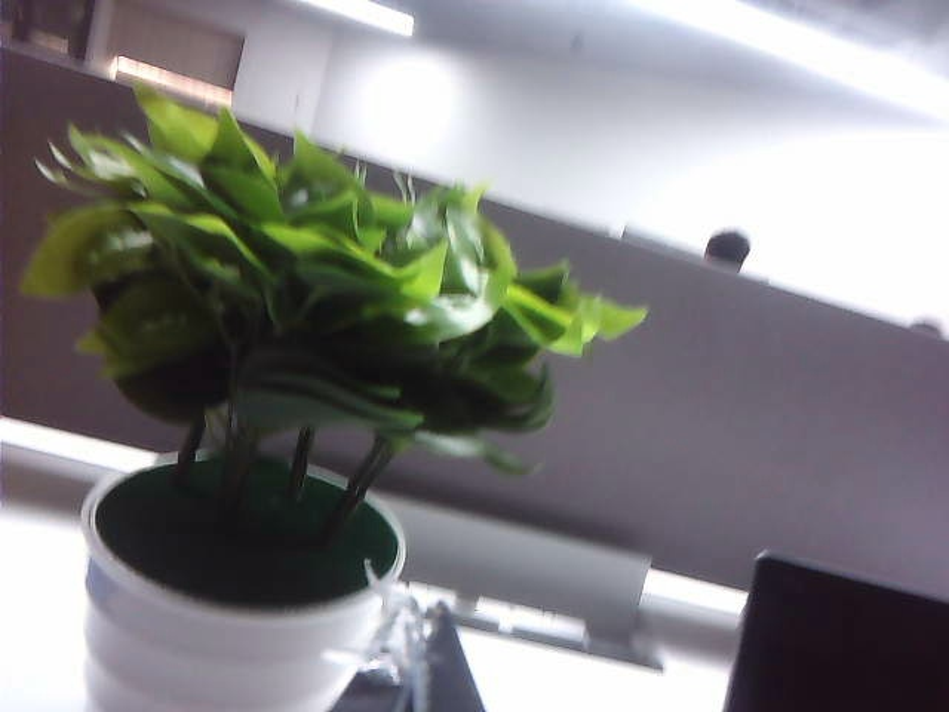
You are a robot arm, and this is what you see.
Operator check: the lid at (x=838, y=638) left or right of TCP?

right

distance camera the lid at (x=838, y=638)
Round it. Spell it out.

eleven inches

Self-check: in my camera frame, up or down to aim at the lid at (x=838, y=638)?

down

